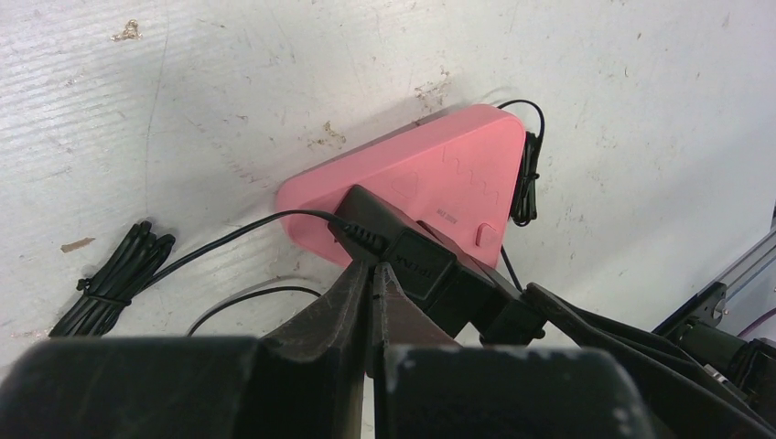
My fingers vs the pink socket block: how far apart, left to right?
1.2 inches to the right
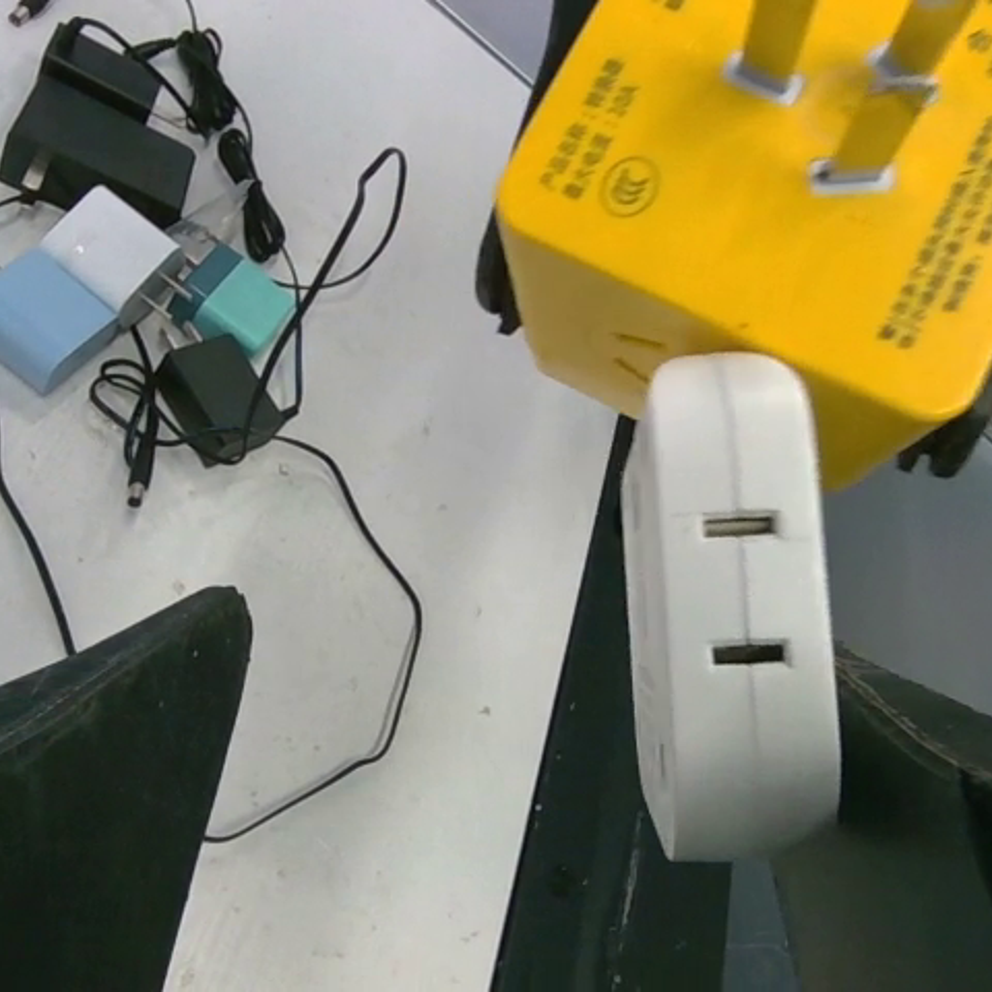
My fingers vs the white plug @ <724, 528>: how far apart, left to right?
1.1 inches to the right
